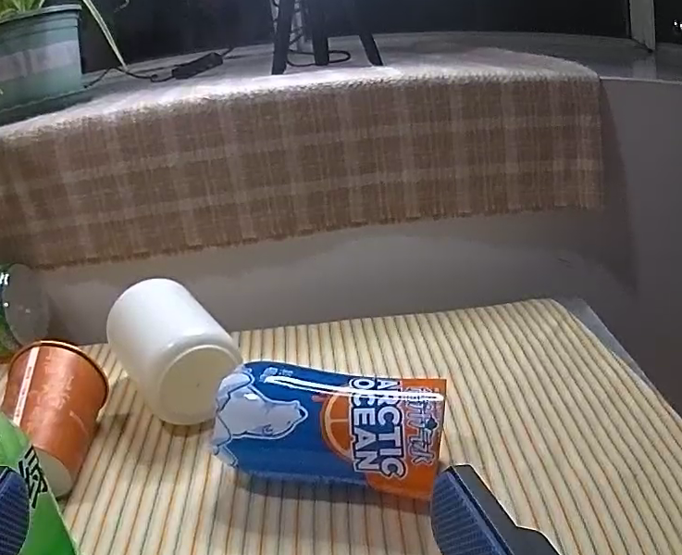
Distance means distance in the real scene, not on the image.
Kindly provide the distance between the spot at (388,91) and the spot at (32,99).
about 0.371 meters

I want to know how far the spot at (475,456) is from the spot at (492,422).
about 0.037 meters

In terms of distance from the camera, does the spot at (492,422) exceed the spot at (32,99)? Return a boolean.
false

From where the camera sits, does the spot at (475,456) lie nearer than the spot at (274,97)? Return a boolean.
true

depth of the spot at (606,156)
about 0.506 meters

